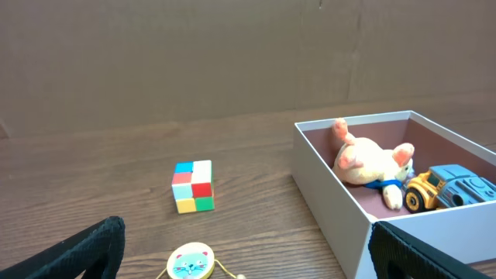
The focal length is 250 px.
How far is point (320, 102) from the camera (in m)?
0.644
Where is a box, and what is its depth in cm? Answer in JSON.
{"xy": [457, 229], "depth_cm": 22.3}
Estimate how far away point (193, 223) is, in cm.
32.3
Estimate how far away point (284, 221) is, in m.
0.322
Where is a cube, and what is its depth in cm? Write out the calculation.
Position in the image: (191, 178)
Endpoints: (190, 162), (194, 211)
Apparent size = √((194 - 190)² + (211 - 162)²) = 49 px
Real size ≈ 6.6 cm
Distance = focal length × real size / apparent size = 250 × 6.6 / 49 = 33.7 cm
